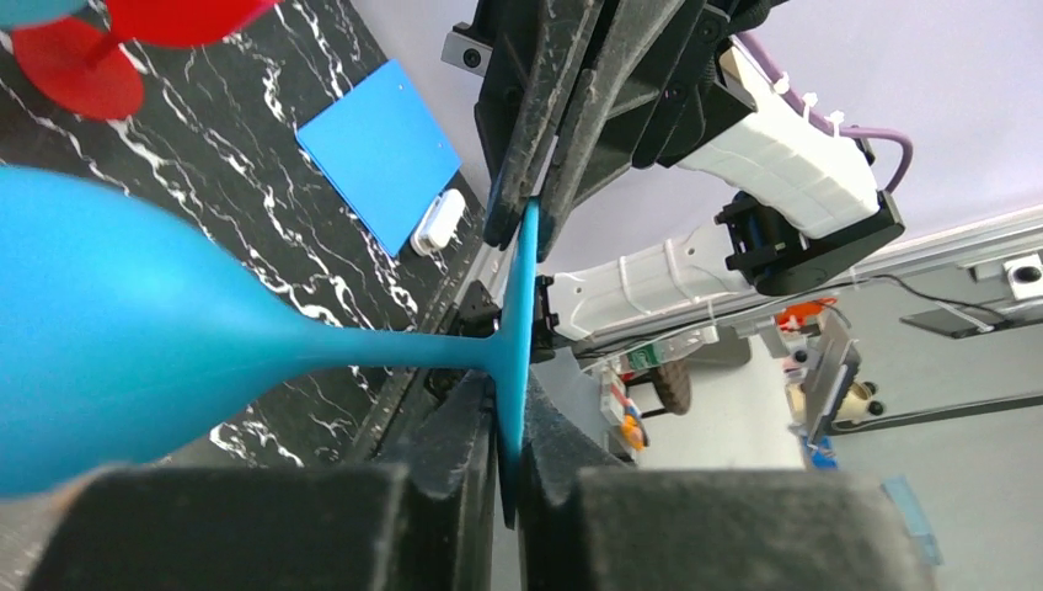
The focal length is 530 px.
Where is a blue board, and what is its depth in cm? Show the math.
Position in the image: (374, 142)
Endpoints: (344, 97), (427, 206)
Span in the image = sqrt((427 - 344)**2 + (206 - 97)**2) = 137 px
Physical span ~ 15.4 cm
Depth = focal length * physical span / span in the image = 530 * 15.4 / 137 = 59.6 cm
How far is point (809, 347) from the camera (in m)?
0.966
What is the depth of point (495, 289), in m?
0.777
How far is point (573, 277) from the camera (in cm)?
55.6
